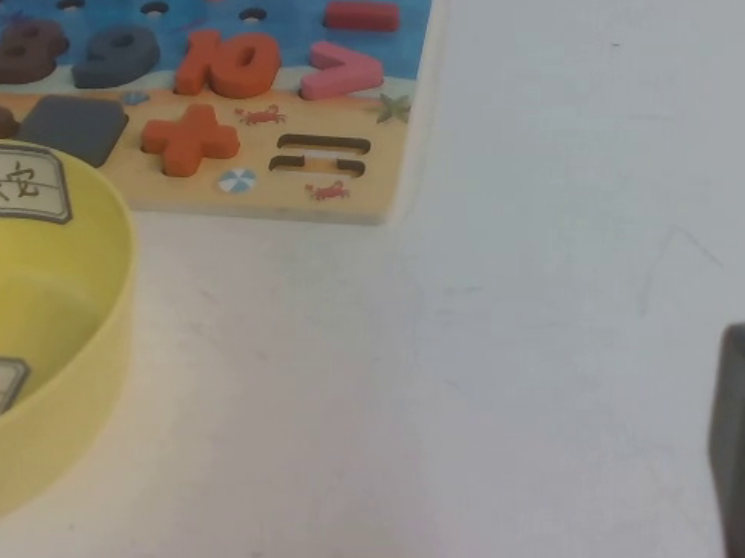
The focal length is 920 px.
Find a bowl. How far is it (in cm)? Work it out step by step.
Pixel: (42, 227)
Edge pixels: (44, 149), (44, 488)
Size in the image = 488 - 149 = 339 px
Physical size: about 9.6 cm
Depth = focal length * physical size / size in the image = 920 * 9.6 / 339 = 26.1 cm
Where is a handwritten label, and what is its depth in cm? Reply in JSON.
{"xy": [11, 181], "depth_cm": 27.8}
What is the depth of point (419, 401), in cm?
26.6
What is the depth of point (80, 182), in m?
0.270
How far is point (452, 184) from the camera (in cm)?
34.1
